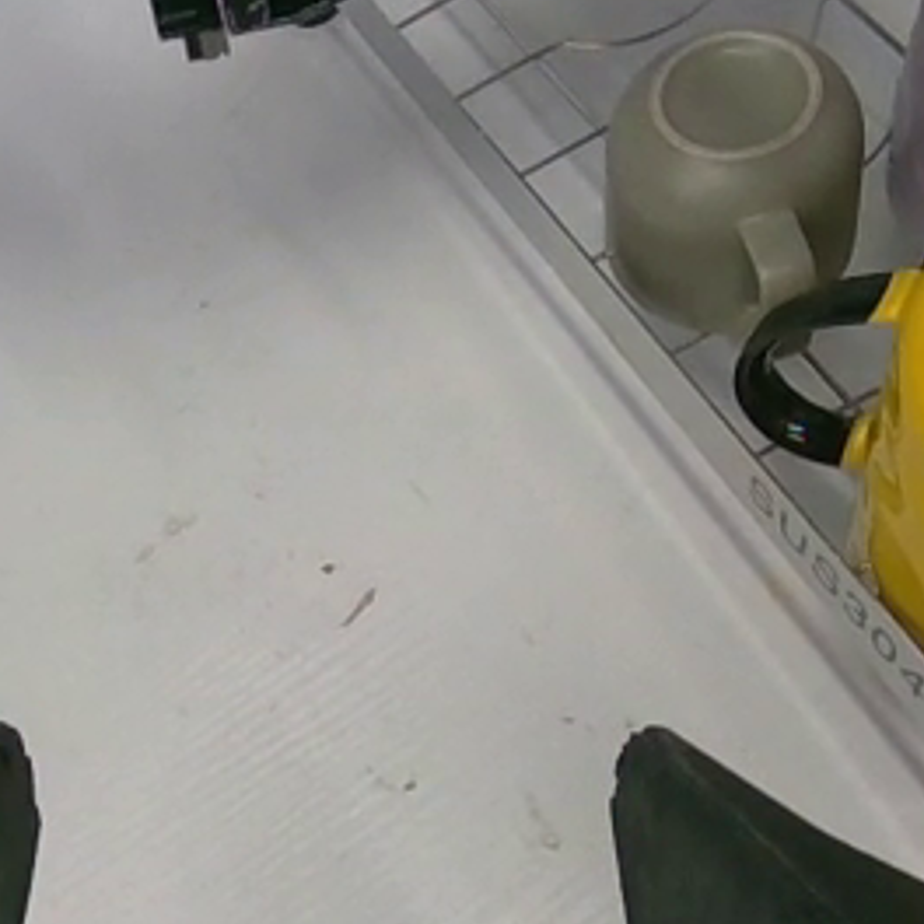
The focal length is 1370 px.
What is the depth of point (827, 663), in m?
0.368
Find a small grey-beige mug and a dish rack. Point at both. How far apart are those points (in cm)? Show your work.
Small grey-beige mug: at (733, 148), depth ≈ 32.2 cm
Dish rack: at (523, 36), depth ≈ 47.3 cm
Offset across the image ≈ 9.4 cm
Depth offset = 47.3 - 32.2 = 15.1 cm
Total distance = sqrt(offset across the image^2 + depth offset^2) = sqrt(9.4^2 + 15.1^2) = 17.8 cm
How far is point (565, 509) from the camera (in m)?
0.403
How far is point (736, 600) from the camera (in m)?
0.381
